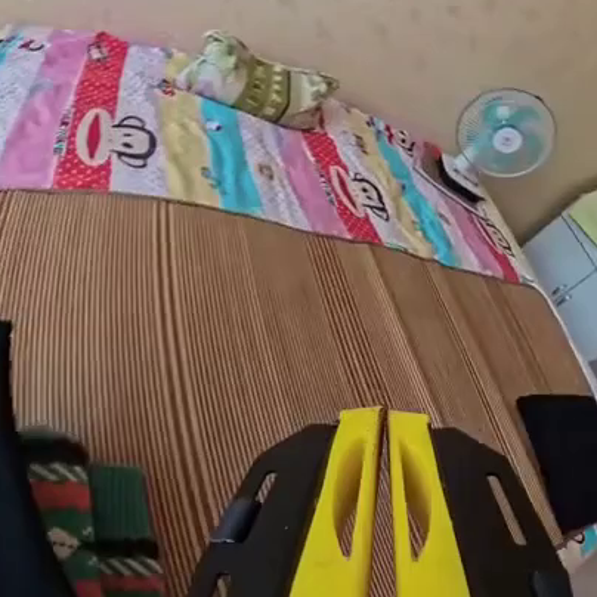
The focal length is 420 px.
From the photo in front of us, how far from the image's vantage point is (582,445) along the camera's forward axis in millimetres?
882

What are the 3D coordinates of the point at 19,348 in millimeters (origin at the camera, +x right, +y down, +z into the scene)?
(-376, 40, 507)

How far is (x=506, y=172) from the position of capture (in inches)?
60.71

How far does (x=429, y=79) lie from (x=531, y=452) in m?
1.41

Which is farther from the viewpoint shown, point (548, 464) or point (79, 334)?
point (548, 464)

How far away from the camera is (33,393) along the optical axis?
47.7cm

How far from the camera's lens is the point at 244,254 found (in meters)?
0.81

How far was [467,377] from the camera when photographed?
0.91 metres

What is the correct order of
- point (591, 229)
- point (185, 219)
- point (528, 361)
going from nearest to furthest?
point (185, 219), point (528, 361), point (591, 229)

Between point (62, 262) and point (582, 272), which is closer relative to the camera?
point (62, 262)

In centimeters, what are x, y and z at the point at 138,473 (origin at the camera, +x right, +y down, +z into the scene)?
(-19.7, 19.1, 45.0)

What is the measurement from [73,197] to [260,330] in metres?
0.42

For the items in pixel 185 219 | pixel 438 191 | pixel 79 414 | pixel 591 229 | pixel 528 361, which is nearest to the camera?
pixel 79 414

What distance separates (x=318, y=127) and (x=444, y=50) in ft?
1.96

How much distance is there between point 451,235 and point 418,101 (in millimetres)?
650

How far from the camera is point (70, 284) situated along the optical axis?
599mm

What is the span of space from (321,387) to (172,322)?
266 millimetres

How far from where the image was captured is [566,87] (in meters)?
1.57

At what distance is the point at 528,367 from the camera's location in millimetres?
1069

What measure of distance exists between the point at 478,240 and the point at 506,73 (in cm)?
77.9

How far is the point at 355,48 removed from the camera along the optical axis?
1378 millimetres

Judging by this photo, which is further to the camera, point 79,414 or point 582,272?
point 582,272

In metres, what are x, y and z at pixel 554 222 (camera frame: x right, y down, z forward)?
(1.528, -0.559, 2.287)
